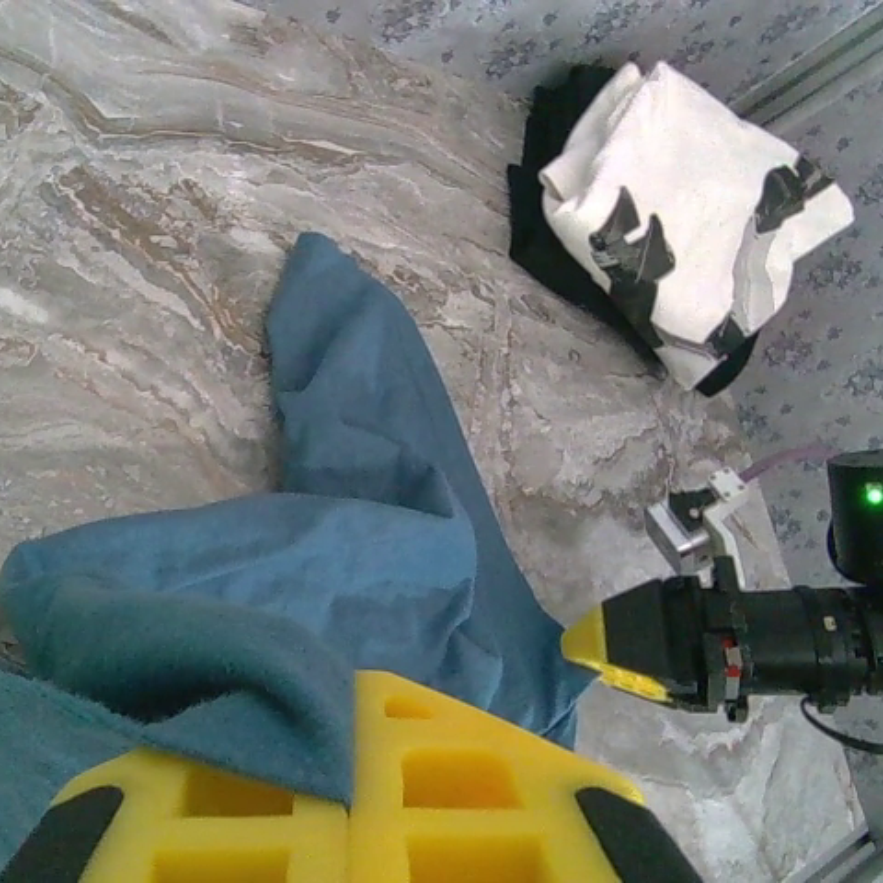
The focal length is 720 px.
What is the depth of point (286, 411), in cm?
42.1
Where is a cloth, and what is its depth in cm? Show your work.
Location: (688, 210)
Edge pixels: (575, 129), (783, 305)
Apparent size = √((783 − 575)² + (305 − 129)²) = 272 px
True size ≈ 23.7 cm
Depth = focal length × true size / apparent size = 720 × 23.7 / 272 = 62.7 cm
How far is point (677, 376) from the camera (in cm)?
63.6
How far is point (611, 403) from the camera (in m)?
0.614
